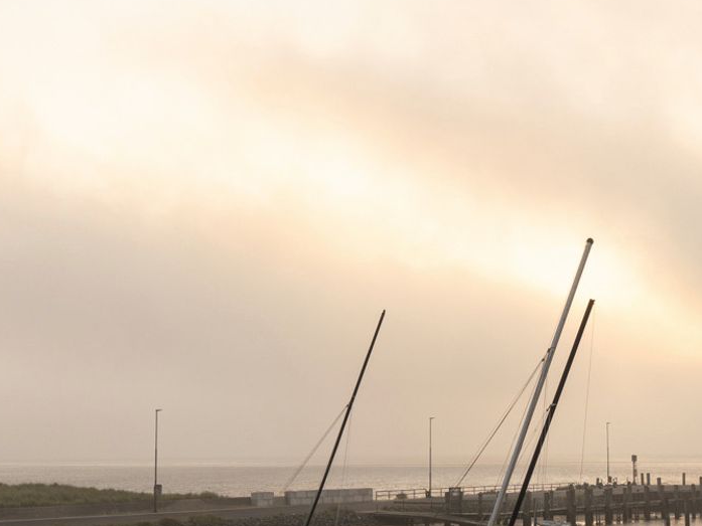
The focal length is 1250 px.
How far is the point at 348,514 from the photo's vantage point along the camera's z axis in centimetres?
7305

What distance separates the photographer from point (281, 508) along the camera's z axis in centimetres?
7135

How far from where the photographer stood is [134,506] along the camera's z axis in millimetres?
66952

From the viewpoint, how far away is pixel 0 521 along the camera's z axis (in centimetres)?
5249

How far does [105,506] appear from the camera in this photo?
2582 inches

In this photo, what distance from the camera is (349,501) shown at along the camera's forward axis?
79409mm

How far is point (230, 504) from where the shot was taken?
243 ft
